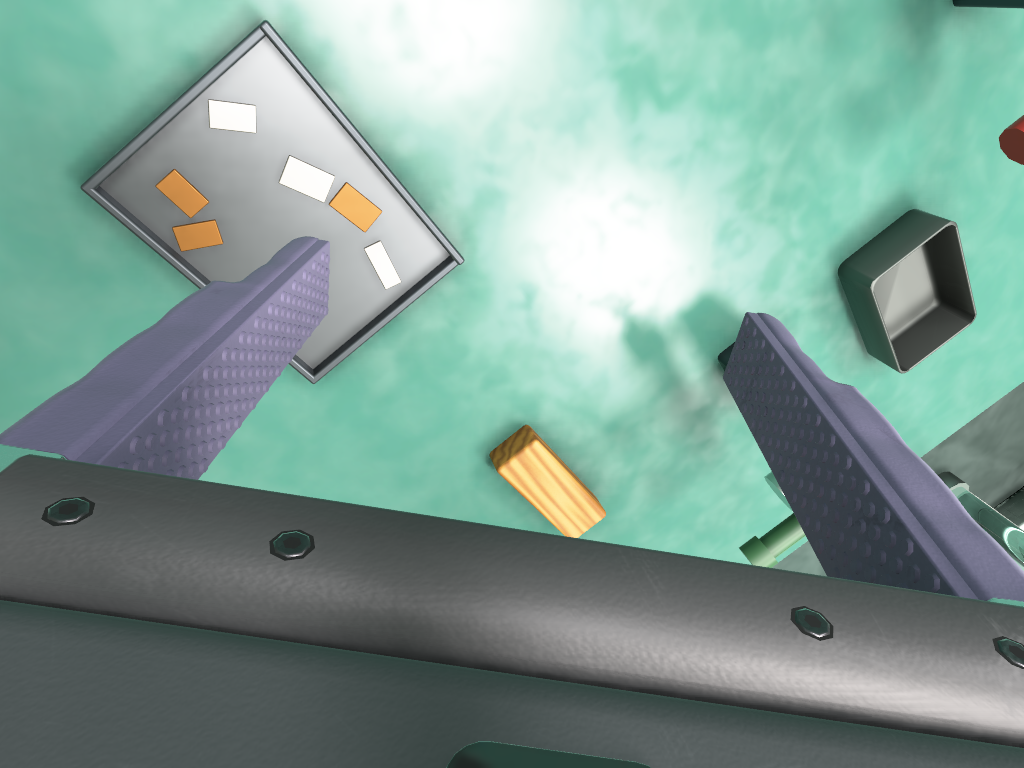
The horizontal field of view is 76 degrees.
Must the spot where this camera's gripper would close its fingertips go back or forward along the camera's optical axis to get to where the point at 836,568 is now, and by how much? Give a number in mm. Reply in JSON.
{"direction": "back", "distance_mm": 75}

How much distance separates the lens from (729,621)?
7.2 cm

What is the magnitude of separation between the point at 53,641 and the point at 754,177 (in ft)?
1.82

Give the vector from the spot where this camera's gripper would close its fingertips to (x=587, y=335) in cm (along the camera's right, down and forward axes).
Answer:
(5.6, -1.8, 34.4)

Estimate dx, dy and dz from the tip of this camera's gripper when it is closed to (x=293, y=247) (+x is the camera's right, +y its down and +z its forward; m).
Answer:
(-0.069, -0.016, -0.021)

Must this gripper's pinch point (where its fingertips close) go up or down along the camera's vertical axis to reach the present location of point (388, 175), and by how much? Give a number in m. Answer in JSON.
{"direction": "up", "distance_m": 0.111}

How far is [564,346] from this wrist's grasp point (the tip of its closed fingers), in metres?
0.34

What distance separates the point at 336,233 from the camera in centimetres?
44.2

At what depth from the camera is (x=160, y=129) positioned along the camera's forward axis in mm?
374

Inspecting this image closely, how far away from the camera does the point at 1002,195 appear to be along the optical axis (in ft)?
2.02

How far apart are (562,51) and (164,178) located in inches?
10.33

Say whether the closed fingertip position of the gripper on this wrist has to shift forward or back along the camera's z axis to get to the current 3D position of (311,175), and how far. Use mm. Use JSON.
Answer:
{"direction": "forward", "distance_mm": 209}

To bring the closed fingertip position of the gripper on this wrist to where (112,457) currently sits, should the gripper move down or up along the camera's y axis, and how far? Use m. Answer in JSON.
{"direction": "down", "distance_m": 0.034}

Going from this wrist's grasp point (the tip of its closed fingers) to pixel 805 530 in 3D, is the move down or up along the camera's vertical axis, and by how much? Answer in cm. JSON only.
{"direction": "down", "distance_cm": 5.5}

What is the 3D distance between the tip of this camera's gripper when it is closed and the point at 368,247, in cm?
27.4

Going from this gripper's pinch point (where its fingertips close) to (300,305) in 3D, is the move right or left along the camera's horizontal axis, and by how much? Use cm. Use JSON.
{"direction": "left", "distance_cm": 6.4}

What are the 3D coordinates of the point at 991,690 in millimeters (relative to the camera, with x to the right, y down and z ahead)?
(51, 32, 70)

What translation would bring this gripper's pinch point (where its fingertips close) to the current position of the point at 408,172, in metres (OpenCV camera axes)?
(-0.076, -0.119, 0.234)

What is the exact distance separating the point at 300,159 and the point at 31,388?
23.6 cm

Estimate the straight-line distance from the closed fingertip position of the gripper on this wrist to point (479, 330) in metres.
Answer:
0.31
